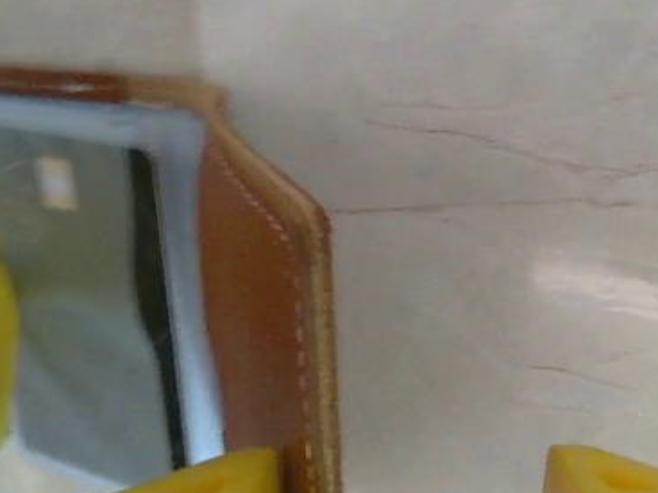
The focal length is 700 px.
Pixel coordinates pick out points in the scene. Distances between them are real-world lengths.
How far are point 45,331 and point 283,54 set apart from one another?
0.289ft

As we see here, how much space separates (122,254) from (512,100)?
83 millimetres

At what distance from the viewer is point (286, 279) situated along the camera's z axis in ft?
0.280

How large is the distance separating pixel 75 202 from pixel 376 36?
72 mm

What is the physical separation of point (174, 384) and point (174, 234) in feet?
0.109

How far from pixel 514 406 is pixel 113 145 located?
3.69 inches

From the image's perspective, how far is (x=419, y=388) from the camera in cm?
14.6

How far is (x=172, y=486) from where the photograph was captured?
0.081 meters

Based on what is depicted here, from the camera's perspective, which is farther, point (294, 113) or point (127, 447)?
point (127, 447)

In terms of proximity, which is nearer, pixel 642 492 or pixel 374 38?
pixel 642 492

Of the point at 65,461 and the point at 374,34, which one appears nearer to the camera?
the point at 374,34

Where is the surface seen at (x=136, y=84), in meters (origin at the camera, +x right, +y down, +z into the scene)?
(-0.039, -0.034, 0.148)

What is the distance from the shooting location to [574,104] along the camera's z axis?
0.362 ft

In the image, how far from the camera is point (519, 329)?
13.1cm

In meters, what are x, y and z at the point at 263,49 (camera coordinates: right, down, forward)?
(-0.012, -0.037, 0.132)

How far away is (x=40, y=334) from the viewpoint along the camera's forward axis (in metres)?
0.171

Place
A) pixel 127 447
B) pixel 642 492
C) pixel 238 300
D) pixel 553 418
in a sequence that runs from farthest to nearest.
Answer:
pixel 127 447, pixel 553 418, pixel 238 300, pixel 642 492

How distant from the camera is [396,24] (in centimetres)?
11.9

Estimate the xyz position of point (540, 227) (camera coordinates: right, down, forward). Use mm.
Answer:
(37, -3, 121)

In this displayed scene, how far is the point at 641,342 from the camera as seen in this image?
121 millimetres

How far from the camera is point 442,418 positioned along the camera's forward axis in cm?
14.6

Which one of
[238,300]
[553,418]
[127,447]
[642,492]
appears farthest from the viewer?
[127,447]
